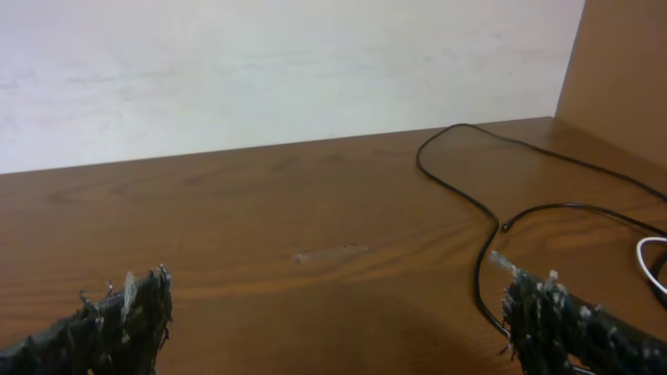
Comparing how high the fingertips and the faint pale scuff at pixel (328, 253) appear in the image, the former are lower.
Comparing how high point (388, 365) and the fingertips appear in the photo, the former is lower.
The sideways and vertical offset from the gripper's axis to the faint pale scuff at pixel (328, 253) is 0.003 metres left and 0.146 metres down.
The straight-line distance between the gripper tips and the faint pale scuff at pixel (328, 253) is 0.272 metres.
